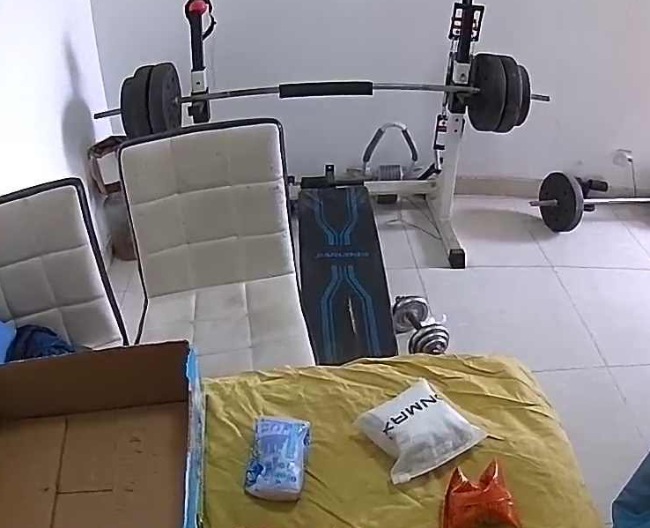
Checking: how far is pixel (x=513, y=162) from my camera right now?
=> roughly 265 centimeters
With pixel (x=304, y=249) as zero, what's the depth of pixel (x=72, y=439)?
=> roughly -133 centimeters
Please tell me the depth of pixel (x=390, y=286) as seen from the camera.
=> roughly 212 centimeters
